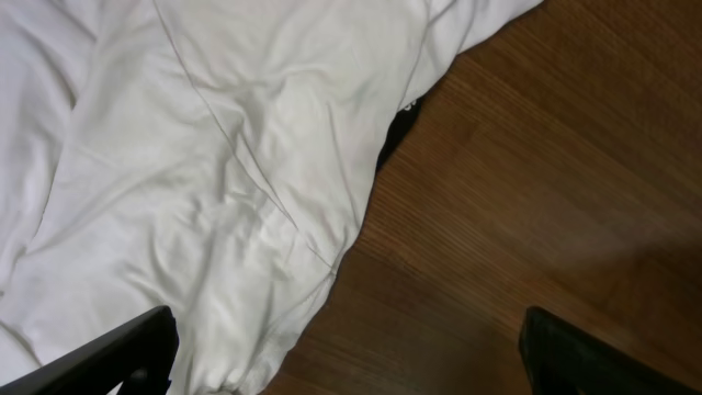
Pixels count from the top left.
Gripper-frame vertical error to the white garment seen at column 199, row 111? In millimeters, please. Up 36 mm
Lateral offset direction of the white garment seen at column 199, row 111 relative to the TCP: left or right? Left
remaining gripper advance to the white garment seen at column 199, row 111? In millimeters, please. Approx. 95 mm
